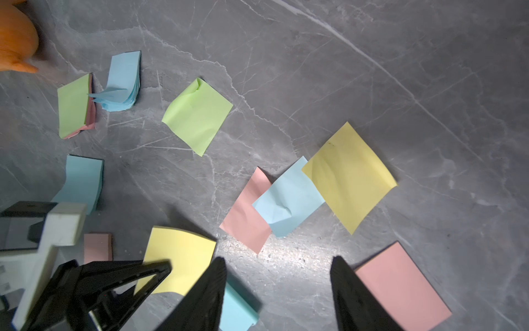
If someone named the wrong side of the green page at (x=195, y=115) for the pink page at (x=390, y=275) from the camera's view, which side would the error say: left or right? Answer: Left.
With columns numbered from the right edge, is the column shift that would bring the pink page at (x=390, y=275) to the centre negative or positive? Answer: Positive.
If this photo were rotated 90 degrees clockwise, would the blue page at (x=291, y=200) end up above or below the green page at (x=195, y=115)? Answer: Below.
